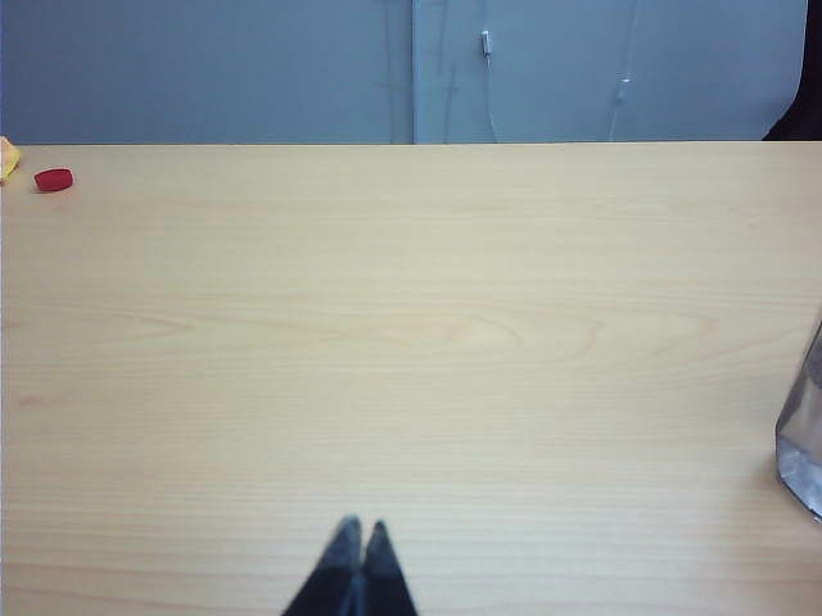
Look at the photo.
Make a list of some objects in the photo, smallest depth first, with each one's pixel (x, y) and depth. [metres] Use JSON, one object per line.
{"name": "red bottle cap", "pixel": [59, 179], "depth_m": 0.577}
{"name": "yellow object", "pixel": [10, 155], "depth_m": 0.621}

